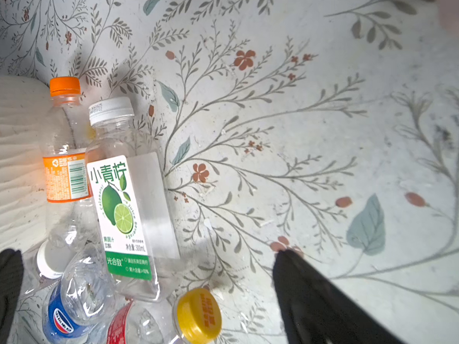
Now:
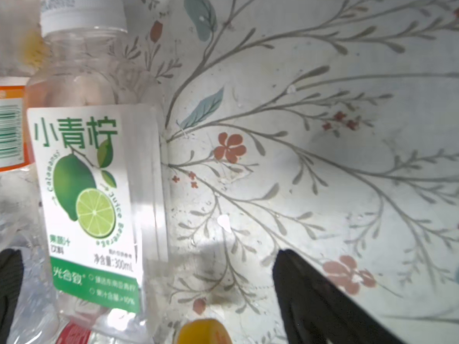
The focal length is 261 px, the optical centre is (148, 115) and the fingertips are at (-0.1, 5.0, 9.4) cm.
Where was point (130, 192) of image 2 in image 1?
[137, 202]
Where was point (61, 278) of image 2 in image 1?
[111, 264]
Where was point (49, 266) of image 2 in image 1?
[105, 257]
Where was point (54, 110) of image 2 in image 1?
[98, 163]
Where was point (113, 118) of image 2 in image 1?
[123, 162]
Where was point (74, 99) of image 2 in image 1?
[108, 155]
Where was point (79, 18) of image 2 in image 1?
[105, 115]
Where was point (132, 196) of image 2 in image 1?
[138, 204]
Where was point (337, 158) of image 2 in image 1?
[257, 169]
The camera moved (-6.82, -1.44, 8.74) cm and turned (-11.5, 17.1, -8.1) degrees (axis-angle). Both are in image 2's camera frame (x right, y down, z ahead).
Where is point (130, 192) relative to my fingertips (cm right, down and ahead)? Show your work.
Same point in image 1: (137, 202)
Lens distortion: small
With the camera's turn undone = (137, 202) rotated by (11.5, -17.1, 8.1) degrees = (49, 142)
Parallax in x = 49 - 130 = -81 px
Pixels from centre = 49 - 148 = -99 px
Depth = (focal length * move right - pixels from centre * move ahead) / parallax = (261 * (-6.82) - (-99) * 8.74) / (-81) = (-1780.02 - (-865.26)) / (-81) = -914.76 / (-81) = 11.3 cm
Right of the camera ≈ -0.8 cm
Down from the camera ≈ 3.1 cm
Offset = (right, down, depth) - fingertips = (-0.8, 3.1, 11.3) - (-0.1, 5.0, 9.4) = (-0.7, -1.9, 1.9) cm
If I closed now, would that point be between the fingertips? no
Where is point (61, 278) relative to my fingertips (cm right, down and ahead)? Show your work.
Same point in image 1: (111, 264)
Lens distortion: small
With the camera's turn undone = (111, 264) rotated by (11.5, -17.1, 8.1) degrees = (15, 200)
Parallax in y = 200 - 278 = -78 px
Pixels from centre = 200 - 115 = 85 px
Depth = (focal length * move down - pixels from centre * move ahead) / parallax = (261 * (-1.44) - 85 * 8.74) / (-78) = (-375.84 - 742.9) / (-78) = -1118.74 / (-78) = 14.3 cm
Right of the camera ≈ -4.8 cm
Down from the camera ≈ 8.3 cm
Offset = (right, down, depth) - fingertips = (-4.8, 8.3, 14.3) - (-0.1, 5.0, 9.4) = (-4.7, 3.3, 4.9) cm
If I closed now, would that point be between the fingertips? no
